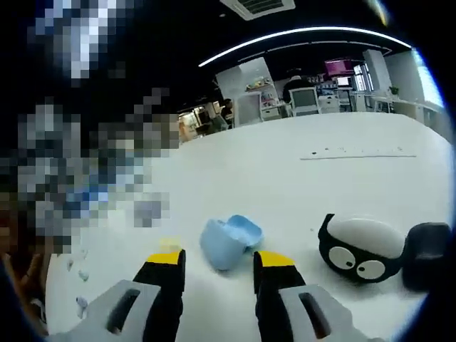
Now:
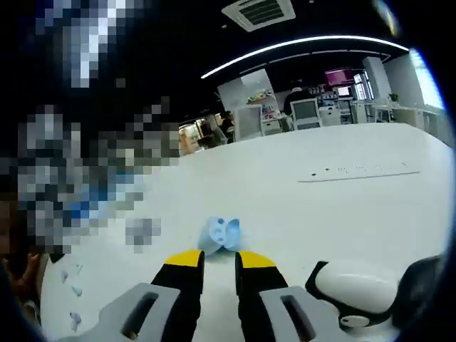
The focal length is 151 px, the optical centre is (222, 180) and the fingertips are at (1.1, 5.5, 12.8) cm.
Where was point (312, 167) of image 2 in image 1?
[312, 147]
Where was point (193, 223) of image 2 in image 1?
[195, 205]
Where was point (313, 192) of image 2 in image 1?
[313, 169]
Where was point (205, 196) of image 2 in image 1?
[206, 179]
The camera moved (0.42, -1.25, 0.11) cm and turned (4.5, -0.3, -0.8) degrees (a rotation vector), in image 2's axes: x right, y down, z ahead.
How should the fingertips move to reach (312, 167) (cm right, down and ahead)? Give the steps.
In image 1: (312, 147)
Lens distortion: too large to triangulate
Depth by eye ≈ 28.8 cm
Right of the camera ≈ 19.9 cm
Down from the camera ≈ -2.8 cm
Offset = (right, down, depth) - fingertips = (19.9, -2.8, 28.8) - (1.1, 5.5, 12.8) = (18.8, -8.3, 16.0) cm
Between the fingers? no
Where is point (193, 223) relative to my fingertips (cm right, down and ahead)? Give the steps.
In image 1: (195, 205)
Lens distortion: small
Corrected for the turn = (195, 205) rotated by (-4.5, 0.3, 0.8) degrees = (195, 217)
Parallax in y = 217 - 223 = -6 px, too small to triangulate
Depth by eye ≈ 25.1 cm
Right of the camera ≈ -5.0 cm
Down from the camera ≈ 7.5 cm
Offset = (right, down, depth) - fingertips = (-5.0, 7.5, 25.1) - (1.1, 5.5, 12.8) = (-6.1, 2.0, 12.3) cm
Between the fingers? no
